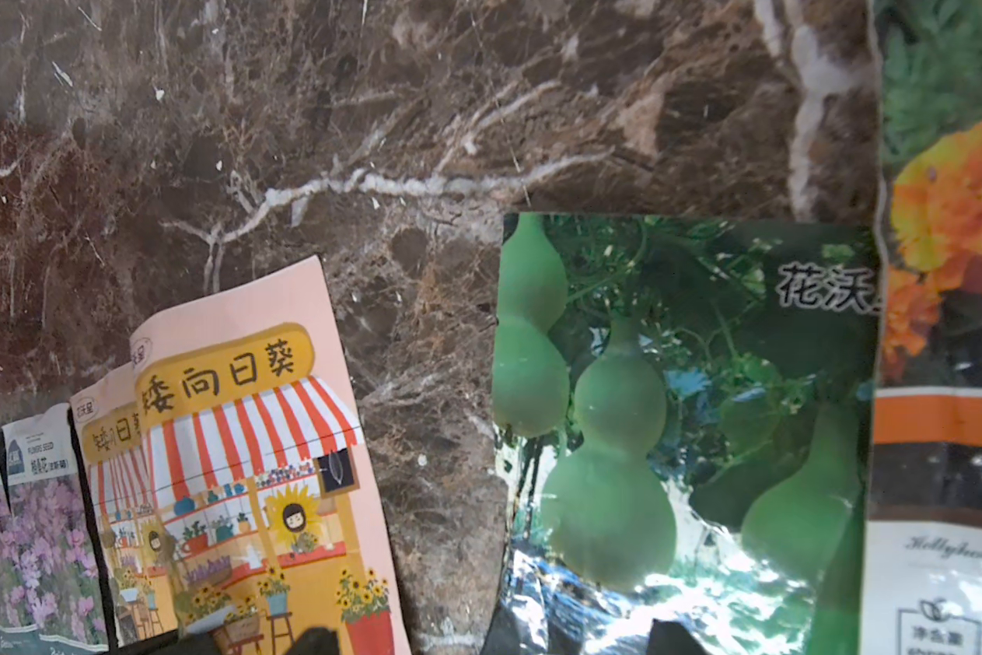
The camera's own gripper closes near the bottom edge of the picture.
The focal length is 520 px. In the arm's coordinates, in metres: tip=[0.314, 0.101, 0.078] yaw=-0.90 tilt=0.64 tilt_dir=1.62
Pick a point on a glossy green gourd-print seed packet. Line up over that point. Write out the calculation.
Glossy green gourd-print seed packet: pixel (683, 340)
Going straight down, the gripper lands at: (606, 528)
Gap right in the image ≈ 0.018 m
Gap up in the image ≈ 0.050 m
Image right, in the arm's axes = (cos(yaw), sin(yaw)) = (cos(-0.90), sin(-0.90)) = (0.622, -0.783)
Image up, in the arm's axes = (-sin(yaw), cos(yaw)) = (0.783, 0.622)
Move = gap right * image right + gap up * image up = 0.018 * (0.622, -0.783) + 0.050 * (0.783, 0.622) = (0.050, 0.017) m
Target = tip + move = (0.314, 0.101) + (0.050, 0.017) = (0.364, 0.118) m
Distance to move = sqrt(0.050^2 + 0.017^2) = 0.053 m
Lined up to begin with (within 0.02 m)? 0.053 >= 0.02, so no
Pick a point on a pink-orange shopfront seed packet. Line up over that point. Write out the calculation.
Pink-orange shopfront seed packet: pixel (274, 554)
Going straight down, the gripper lands at: (606, 528)
Gap right in the image ≈ -0.144 m
Gap up in the image ≈ -0.044 m
Image right, in the arm's axes = (cos(yaw), sin(yaw)) = (cos(-0.90), sin(-0.90)) = (0.622, -0.783)
Image up, in the arm's axes = (-sin(yaw), cos(yaw)) = (0.783, 0.622)
Move = gap right * image right + gap up * image up = -0.144 * (0.622, -0.783) + (-0.044) * (0.783, 0.622) = (-0.124, 0.085) m
Target = tip + move = (0.314, 0.101) + (-0.124, 0.085) = (0.190, 0.186) m
Distance to move = sqrt((-0.124)^2 + 0.085^2) = 0.150 m
Lined up to begin with (within 0.02 m)? 0.150 >= 0.02, so no
